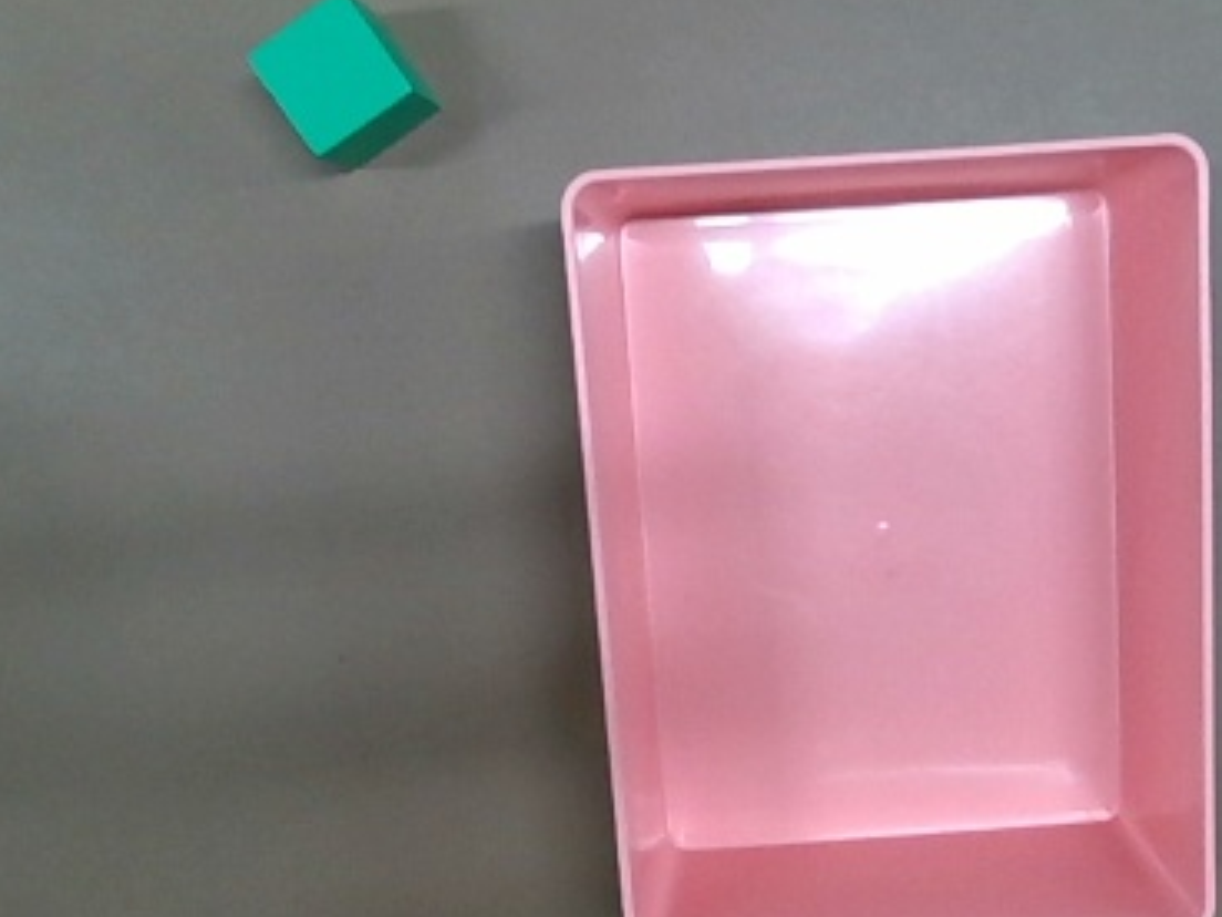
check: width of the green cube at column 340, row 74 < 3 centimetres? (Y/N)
N.
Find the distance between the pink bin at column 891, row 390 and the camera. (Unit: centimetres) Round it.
I'd say 58 centimetres.
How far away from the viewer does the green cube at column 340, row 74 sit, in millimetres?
The camera is 514 millimetres from the green cube at column 340, row 74.
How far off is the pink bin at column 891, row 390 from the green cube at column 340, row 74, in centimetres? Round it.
Roughly 27 centimetres.
